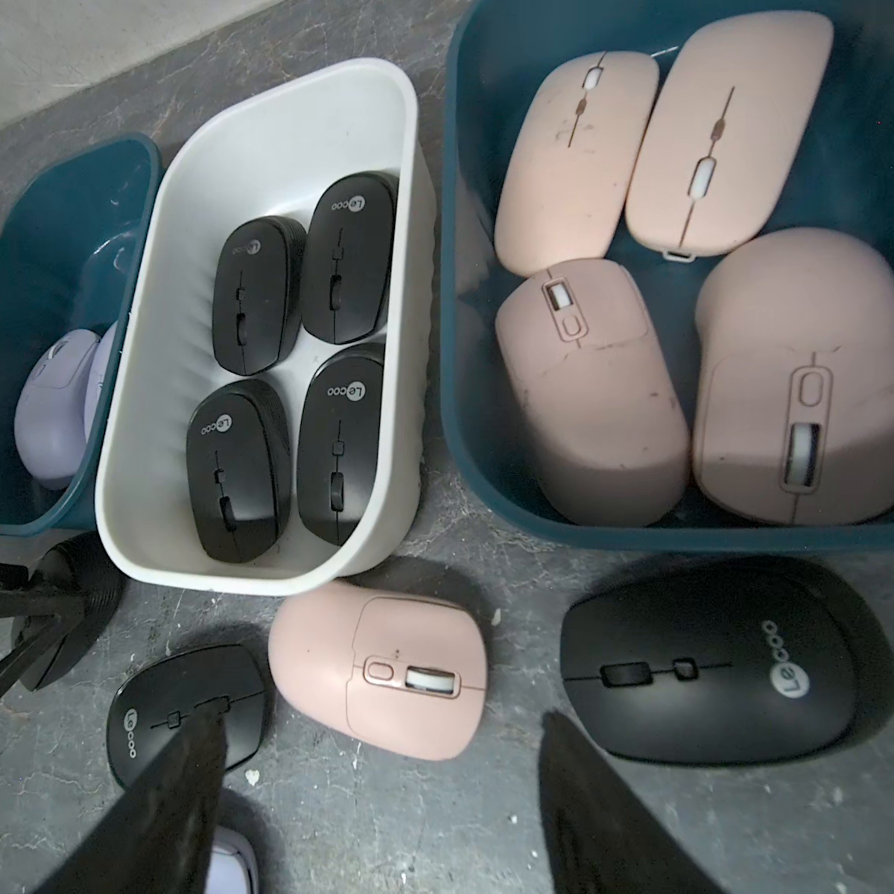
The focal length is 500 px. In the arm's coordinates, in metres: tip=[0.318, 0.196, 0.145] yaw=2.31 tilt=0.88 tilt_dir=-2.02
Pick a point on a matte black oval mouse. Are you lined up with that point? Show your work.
Matte black oval mouse: at (339, 436)
Spot straight below the gripper: (518, 679)
Offset right in the picture ≈ -0.069 m
Offset up in the picture ≈ 0.099 m
Picture right, in the arm's axes = (cos(yaw), sin(yaw)) = (cos(2.31), sin(2.31)) = (-0.674, 0.739)
Picture up, in the arm's axes = (-sin(yaw), cos(yaw)) = (-0.739, -0.674)
Move = offset right × picture right + offset up × picture up = -0.069 × (-0.674, 0.739) + 0.099 × (-0.739, -0.674) = (-0.027, -0.118) m
New position = tip + move = (0.318, 0.196) + (-0.027, -0.118) = (0.291, 0.078) m
Distance to move = √((-0.027)² + (-0.118)²) = 0.121 m
Lined up (within 0.02 m)? 0.121 ≥ 0.02, so no
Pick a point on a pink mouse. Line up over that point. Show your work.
Pink mouse: at (374, 656)
Spot straight below the gripper: (518, 679)
Offset right in the picture ≈ -0.050 m
Offset up in the picture ≈ 0.009 m
Picture right, in the arm's axes = (cos(yaw), sin(yaw)) = (cos(2.31), sin(2.31)) = (-0.674, 0.739)
Picture up, in the arm's axes = (-sin(yaw), cos(yaw)) = (-0.739, -0.674)
Move = offset right × picture right + offset up × picture up = -0.050 × (-0.674, 0.739) + 0.009 × (-0.739, -0.674) = (0.027, -0.043) m
New position = tip + move = (0.318, 0.196) + (0.027, -0.043) = (0.345, 0.153) m
Distance to move = √(0.027² + (-0.043)²) = 0.051 m
Already lined up (within 0.02 m)? 0.051 ≥ 0.02, so no
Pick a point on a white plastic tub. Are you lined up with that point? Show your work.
White plastic tub: at (324, 128)
Spot straight below the gripper: (518, 679)
Offset right in the picture ≈ -0.074 m
Offset up in the picture ≈ 0.263 m
Picture right, in the arm's axes = (cos(yaw), sin(yaw)) = (cos(2.31), sin(2.31)) = (-0.674, 0.739)
Picture up, in the arm's axes = (-sin(yaw), cos(yaw)) = (-0.739, -0.674)
Move = offset right × picture right + offset up × picture up = -0.074 × (-0.674, 0.739) + 0.263 × (-0.739, -0.674) = (-0.144, -0.232) m
New position = tip + move = (0.318, 0.196) + (-0.144, -0.232) = (0.174, -0.036) m
Distance to move = √((-0.144)² + (-0.232)²) = 0.273 m
Lined up (within 0.02 m)? 0.273 ≥ 0.02, so no
